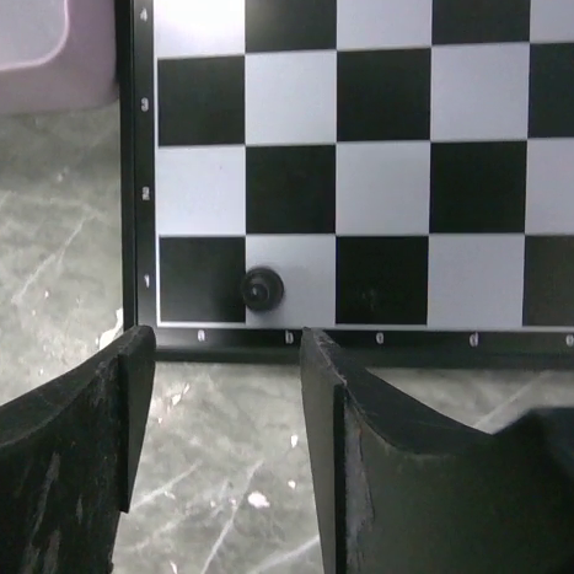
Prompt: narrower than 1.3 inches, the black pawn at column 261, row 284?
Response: Yes

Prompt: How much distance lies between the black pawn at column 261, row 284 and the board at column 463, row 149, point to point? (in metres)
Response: 0.083 metres

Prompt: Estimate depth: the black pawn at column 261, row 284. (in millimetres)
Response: 188 millimetres

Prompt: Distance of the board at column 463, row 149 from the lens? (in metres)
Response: 0.180 metres

